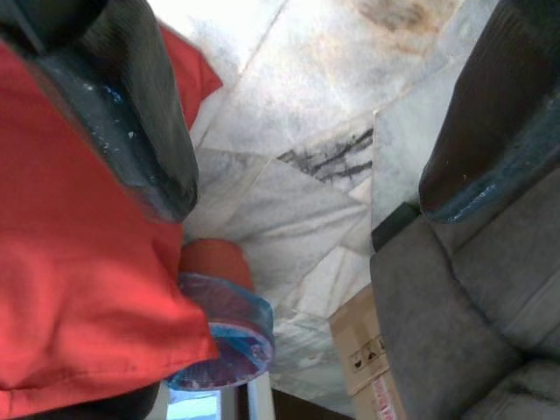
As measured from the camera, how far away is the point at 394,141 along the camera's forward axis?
741mm

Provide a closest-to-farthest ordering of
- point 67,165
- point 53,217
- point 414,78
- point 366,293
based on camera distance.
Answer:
point 53,217, point 67,165, point 414,78, point 366,293

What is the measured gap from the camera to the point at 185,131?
8.6 centimetres

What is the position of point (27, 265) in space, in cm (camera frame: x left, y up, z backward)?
(21.0, -4.2, -28.0)

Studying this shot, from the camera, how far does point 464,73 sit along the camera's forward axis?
8.0cm

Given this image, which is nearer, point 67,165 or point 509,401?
point 67,165

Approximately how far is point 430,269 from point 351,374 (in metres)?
0.472

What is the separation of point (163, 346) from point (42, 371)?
0.104 metres

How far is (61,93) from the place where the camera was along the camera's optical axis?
0.052m

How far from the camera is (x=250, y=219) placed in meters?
0.835

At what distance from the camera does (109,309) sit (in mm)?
319

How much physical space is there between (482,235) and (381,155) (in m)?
0.267

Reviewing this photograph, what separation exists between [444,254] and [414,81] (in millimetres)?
342

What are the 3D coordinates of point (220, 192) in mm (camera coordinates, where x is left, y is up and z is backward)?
(139, 50, -776)

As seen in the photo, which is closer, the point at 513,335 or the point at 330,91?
the point at 513,335

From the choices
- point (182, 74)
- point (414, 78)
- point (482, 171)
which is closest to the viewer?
point (482, 171)

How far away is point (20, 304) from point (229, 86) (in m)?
0.480

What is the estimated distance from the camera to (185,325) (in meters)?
0.379

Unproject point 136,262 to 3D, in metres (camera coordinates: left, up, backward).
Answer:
(0.143, -0.047, -0.335)

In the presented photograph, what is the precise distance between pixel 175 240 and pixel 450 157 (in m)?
0.376

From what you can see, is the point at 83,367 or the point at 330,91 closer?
the point at 83,367

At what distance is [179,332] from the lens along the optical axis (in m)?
0.371

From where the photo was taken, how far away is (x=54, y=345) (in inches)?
11.46
